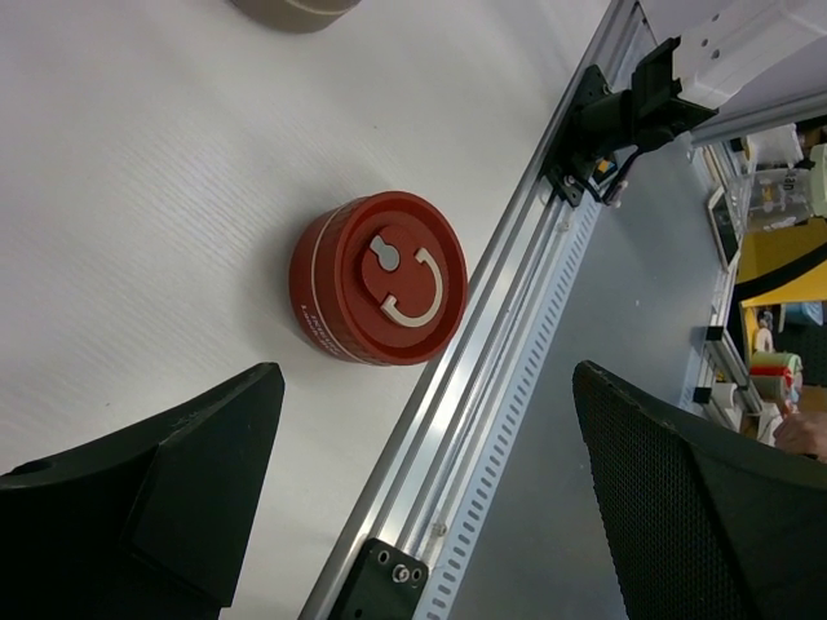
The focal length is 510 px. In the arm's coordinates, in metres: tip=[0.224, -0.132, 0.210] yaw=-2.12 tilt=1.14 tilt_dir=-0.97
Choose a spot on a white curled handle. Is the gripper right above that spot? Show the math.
White curled handle: at (423, 257)
Going straight down, the gripper lands at: (204, 370)
Error right in the picture ≈ 0.122 m
Error up in the picture ≈ 0.076 m
Picture right, in the arm's axes = (cos(yaw), sin(yaw)) = (cos(-2.12), sin(-2.12)) = (-0.522, -0.853)
Picture up, in the arm's axes = (-sin(yaw), cos(yaw)) = (0.853, -0.522)
Move = error right * picture right + error up * picture up = 0.122 * (-0.522, -0.853) + 0.076 * (0.853, -0.522) = (0.001, -0.144) m
Target = tip + move = (0.224, -0.132) + (0.001, -0.144) = (0.225, -0.276) m
Length of the move = sqrt(0.001^2 + (-0.144)^2) = 0.144 m
Lined up (within 0.02 m)? 0.144 >= 0.02, so no
